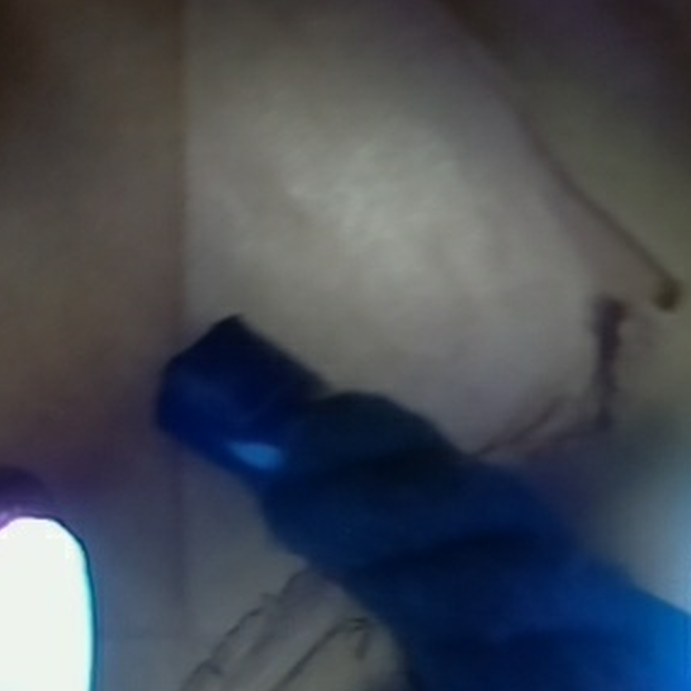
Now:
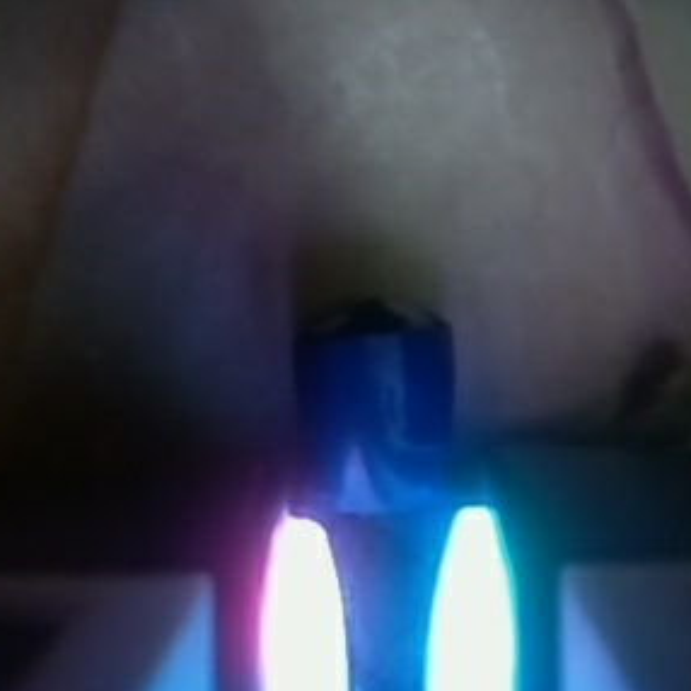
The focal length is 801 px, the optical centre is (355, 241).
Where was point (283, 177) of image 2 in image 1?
[324, 265]
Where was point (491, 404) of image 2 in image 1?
[507, 378]
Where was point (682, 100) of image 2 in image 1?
[571, 137]
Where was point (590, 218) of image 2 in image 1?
[535, 233]
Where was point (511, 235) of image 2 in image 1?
[485, 260]
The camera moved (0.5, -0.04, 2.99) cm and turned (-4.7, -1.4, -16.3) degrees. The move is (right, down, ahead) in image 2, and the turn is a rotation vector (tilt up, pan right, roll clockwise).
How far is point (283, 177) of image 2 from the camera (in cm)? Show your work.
In image 1: (324, 265)
Lens distortion: small
Without the rotation = (324, 265) rotated by (4.7, 1.4, 16.3) degrees = (347, 193)
Shift in x = 347 - 283 = 64 px
Pixels from centre = 347 - 355 = -8 px
Depth = (focal length * move right - pixels from centre * move ahead) / shift = (801 * 0.5 - (-8) * 2.99) / 64 = (400.5 - (-23.92)) / 64 = 424.42 / 64 = 6.6 cm
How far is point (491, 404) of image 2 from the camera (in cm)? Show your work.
In image 1: (507, 378)
Lens distortion: small
Without the rotation = (507, 378) rotated by (4.7, 1.4, 16.3) degrees = (490, 352)
Shift in y = 352 - 404 = -52 px
Pixels from centre = 352 - 241 = 111 px
Depth = (focal length * move down - pixels from centre * move ahead) / shift = (801 * (-0.04) - 111 * 2.99) / (-52) = (-32.04 - 331.89) / (-52) = -363.93 / (-52) = 7.0 cm
